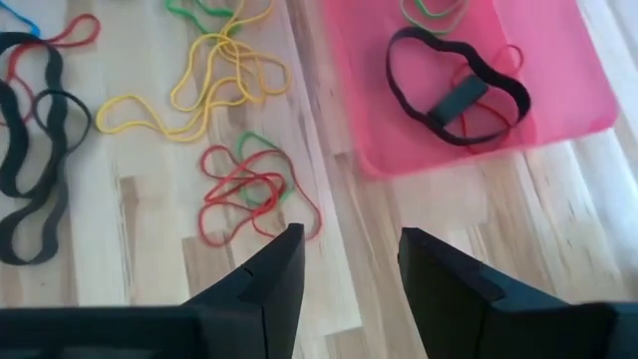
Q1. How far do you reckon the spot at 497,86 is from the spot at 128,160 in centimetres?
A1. around 33.1 cm

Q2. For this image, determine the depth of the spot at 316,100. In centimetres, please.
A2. around 29.1 cm

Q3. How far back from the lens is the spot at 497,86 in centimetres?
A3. around 28.7 cm

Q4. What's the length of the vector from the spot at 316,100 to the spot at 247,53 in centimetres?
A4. around 7.8 cm

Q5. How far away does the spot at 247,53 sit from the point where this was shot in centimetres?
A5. around 29.6 cm

